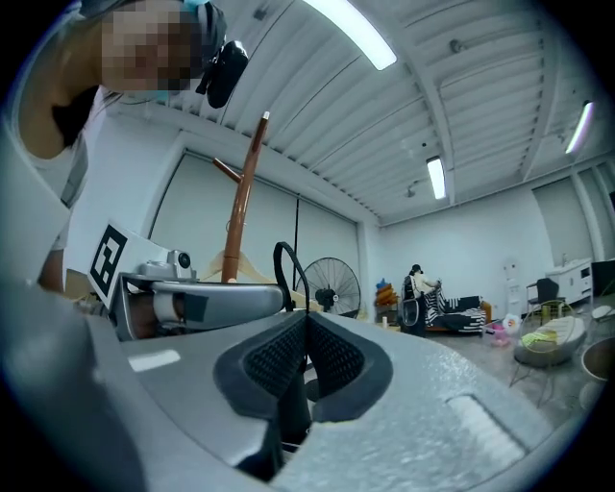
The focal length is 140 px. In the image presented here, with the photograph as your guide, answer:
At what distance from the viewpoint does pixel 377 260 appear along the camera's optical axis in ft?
10.600

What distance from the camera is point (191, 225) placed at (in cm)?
125.7

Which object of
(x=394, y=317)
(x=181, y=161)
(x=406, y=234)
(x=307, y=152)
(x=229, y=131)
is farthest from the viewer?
(x=406, y=234)

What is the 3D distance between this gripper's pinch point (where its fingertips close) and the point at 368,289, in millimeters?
3074

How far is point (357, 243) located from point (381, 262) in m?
0.900

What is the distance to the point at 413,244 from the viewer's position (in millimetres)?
3046

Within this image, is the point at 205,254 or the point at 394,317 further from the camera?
the point at 394,317

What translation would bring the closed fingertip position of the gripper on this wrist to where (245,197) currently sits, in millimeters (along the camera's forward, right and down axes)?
(204, -136, -153)

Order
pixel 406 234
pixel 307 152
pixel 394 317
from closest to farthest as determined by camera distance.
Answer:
pixel 307 152
pixel 394 317
pixel 406 234

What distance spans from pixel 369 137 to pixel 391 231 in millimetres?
2714

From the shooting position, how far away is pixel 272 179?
1.954 m

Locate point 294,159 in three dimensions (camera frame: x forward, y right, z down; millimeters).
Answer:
(1961, -200, -1202)

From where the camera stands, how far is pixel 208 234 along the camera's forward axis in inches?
53.33

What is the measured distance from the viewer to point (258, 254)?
168.7 cm

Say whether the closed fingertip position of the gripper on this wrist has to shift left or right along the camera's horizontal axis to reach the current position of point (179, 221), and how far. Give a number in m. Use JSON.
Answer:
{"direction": "left", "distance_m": 1.293}

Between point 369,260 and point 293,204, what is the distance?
2.008m

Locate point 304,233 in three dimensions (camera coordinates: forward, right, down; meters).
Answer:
(2.215, -0.062, -0.122)

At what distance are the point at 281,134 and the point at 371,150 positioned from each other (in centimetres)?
121.8

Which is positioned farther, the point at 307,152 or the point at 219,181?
the point at 307,152

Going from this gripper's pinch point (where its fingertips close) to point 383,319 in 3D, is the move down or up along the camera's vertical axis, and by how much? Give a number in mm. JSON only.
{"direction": "down", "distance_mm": 1144}

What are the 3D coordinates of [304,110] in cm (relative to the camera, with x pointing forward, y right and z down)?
(124.4, -4.3, -140.3)

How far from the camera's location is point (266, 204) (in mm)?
1906

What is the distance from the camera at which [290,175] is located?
6.456 ft

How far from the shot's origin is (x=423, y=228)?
292.4 cm

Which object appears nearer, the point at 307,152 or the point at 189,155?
the point at 189,155

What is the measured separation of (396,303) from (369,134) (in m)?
3.360

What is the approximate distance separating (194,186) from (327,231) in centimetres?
209.1
